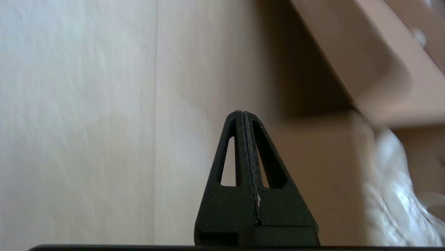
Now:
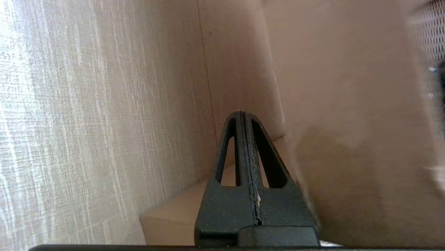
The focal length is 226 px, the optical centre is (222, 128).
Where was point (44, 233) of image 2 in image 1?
[190, 115]
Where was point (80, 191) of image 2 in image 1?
[207, 100]
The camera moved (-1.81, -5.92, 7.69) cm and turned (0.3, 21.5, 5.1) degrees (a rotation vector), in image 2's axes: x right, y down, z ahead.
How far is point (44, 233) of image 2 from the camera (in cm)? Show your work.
In image 1: (190, 115)
Lens distortion: small
With the camera's turn undone = (190, 115) rotated by (-0.3, -21.5, -5.1) degrees = (93, 122)
Parallax in y = 122 - 233 = -111 px
Pixels from centre = 122 - 128 = -6 px
Depth = (focal length * move down - pixels from centre * move ahead) / parallax = (226 * (-5.92) - (-6) * 7.69) / (-111) = (-1337.92 - (-46.14)) / (-111) = -1291.78 / (-111) = 11.6 cm
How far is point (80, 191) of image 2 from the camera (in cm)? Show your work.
In image 1: (207, 100)
Lens distortion: small
With the camera's turn undone = (207, 100) rotated by (-0.3, -21.5, -5.1) degrees = (113, 104)
Parallax in y = 104 - 191 = -87 px
Pixels from centre = 104 - 128 = -24 px
Depth = (focal length * move down - pixels from centre * move ahead) / parallax = (226 * (-5.92) - (-24) * 7.69) / (-87) = (-1337.92 - (-184.56)) / (-87) = -1153.36 / (-87) = 13.3 cm
